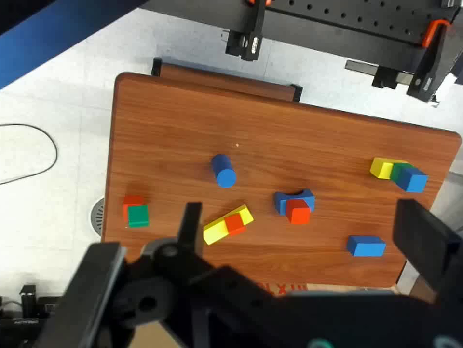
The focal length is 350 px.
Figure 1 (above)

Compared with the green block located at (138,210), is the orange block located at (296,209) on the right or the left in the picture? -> right
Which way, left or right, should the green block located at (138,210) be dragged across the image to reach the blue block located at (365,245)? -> right
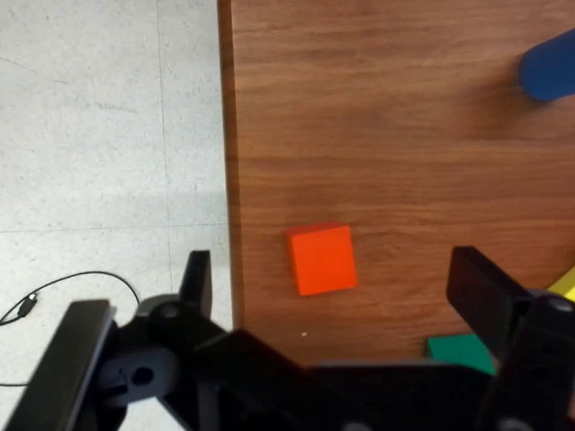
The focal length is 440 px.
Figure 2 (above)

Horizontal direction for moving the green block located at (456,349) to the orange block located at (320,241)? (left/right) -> left
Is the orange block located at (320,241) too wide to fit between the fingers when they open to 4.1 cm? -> no
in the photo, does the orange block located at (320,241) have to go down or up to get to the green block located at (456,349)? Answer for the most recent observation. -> down
